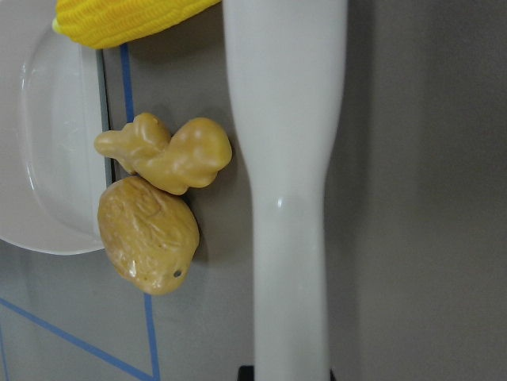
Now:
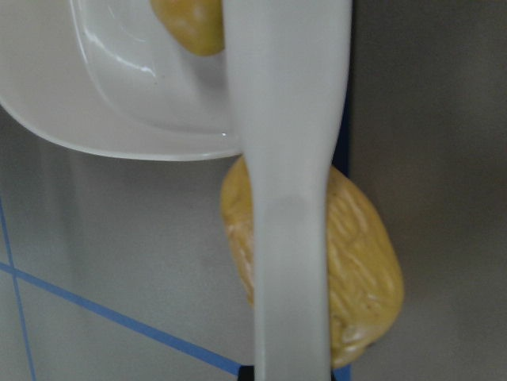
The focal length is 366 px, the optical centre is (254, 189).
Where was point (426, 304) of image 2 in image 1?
[178, 315]
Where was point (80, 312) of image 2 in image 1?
[34, 326]
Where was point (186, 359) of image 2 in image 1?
[89, 355]
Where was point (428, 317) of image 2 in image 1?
[179, 323]
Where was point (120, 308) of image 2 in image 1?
[55, 323]
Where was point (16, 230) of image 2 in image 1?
out of view
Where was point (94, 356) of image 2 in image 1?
[42, 359]
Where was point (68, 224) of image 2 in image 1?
[26, 264]
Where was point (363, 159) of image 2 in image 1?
hidden
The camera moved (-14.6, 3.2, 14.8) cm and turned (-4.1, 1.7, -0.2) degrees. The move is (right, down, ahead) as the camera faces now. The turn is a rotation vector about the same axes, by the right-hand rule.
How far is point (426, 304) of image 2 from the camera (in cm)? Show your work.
In image 1: (178, 315)
Lens distortion: small
Corrected for the turn = (178, 315) rotated by (4.1, -1.7, 0.2) degrees = (168, 287)
Parallax in x = 168 - 426 = -258 px
Pixels from centre = 168 - 254 = -86 px
Depth = (focal length * move right - pixels from centre * move ahead) / parallax = (366 * (-14.6) - (-86) * 14.8) / (-258) = (-5343.6 - (-1272.8)) / (-258) = -4070.8 / (-258) = 15.8 cm
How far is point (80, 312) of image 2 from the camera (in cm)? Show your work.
In image 1: (34, 326)
Lens distortion: small
Corrected for the turn = (34, 326) rotated by (4.1, -1.7, 0.2) degrees = (24, 298)
Parallax in x = 24 - 80 = -56 px
Pixels from centre = 24 - 254 = -230 px
Depth = (focal length * move right - pixels from centre * move ahead) / parallax = (366 * (-14.6) - (-230) * 14.8) / (-56) = (-5343.6 - (-3404)) / (-56) = -1939.6 / (-56) = 34.6 cm
